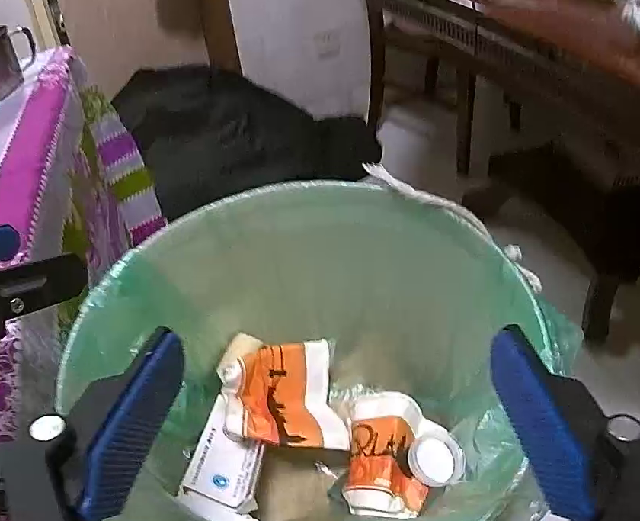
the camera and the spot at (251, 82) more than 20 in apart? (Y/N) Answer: Y
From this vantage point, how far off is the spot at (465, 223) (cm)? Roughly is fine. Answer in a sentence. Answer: The distance from the camera to the spot at (465, 223) is 26 cm.
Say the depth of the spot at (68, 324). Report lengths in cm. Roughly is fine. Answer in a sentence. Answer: The z-distance from the camera to the spot at (68, 324) is 34 cm.
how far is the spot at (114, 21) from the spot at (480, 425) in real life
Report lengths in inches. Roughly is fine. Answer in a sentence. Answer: The spot at (480, 425) and the spot at (114, 21) sit about 67 in from each other.
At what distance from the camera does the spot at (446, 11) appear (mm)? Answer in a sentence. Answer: From where the picture was taken, the spot at (446, 11) is about 551 mm away.
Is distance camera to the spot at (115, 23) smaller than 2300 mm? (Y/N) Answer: Y
